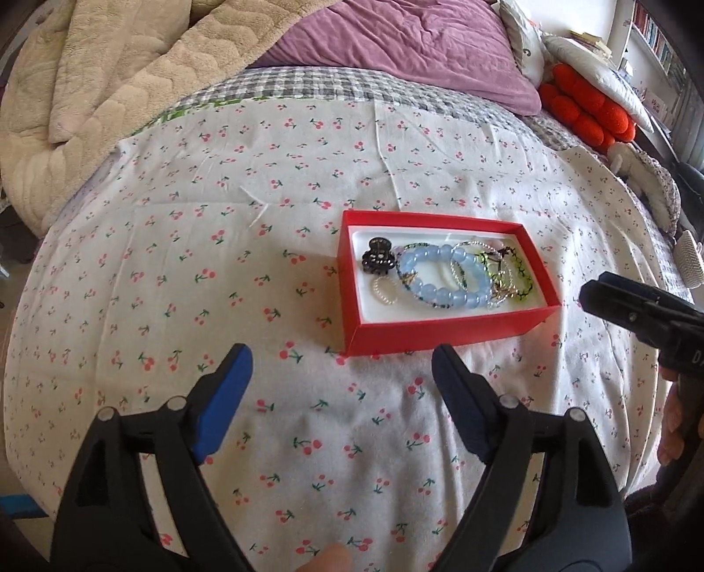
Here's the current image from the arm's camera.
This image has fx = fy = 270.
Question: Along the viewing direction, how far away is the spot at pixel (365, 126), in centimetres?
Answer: 33.2

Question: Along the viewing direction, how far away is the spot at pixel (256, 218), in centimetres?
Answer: 24.4

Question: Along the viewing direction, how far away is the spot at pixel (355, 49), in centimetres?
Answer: 42.5

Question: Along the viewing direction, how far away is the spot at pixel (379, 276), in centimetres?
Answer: 19.2

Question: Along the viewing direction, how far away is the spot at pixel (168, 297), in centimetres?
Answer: 19.6

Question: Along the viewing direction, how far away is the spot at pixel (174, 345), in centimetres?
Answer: 17.6

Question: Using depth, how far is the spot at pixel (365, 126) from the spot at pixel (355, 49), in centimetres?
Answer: 29.4

